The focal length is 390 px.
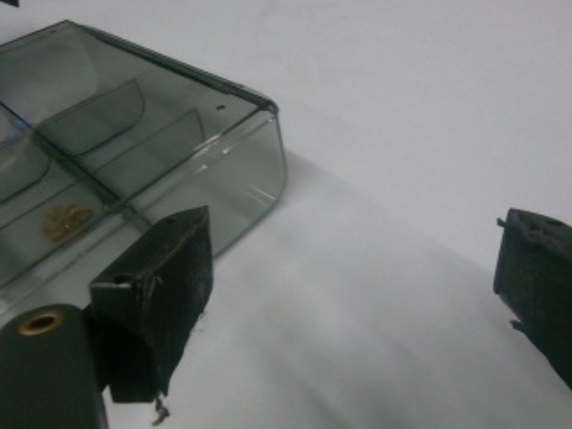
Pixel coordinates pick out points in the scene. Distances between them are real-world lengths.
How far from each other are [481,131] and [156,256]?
187 mm

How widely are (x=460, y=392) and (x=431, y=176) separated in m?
0.099

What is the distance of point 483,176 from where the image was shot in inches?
6.95

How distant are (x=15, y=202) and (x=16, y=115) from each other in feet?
0.172

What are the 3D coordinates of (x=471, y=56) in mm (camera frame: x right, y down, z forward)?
(125, -107, 252)

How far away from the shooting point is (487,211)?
162mm

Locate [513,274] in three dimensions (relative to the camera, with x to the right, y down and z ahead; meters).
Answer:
(0.051, 0.014, 0.084)

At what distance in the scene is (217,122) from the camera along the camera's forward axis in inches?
7.47

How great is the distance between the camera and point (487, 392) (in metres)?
0.115

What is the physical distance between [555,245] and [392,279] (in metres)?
0.078

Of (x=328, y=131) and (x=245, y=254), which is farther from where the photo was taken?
(x=328, y=131)

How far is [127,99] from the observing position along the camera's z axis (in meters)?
0.233

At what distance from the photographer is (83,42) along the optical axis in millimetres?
250

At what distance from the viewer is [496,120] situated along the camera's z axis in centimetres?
20.2

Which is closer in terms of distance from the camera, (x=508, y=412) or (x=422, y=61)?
(x=508, y=412)

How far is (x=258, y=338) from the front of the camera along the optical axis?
0.139 metres

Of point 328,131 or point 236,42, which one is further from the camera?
point 236,42

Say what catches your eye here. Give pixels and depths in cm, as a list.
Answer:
- box [106, 142]: 23.5 cm
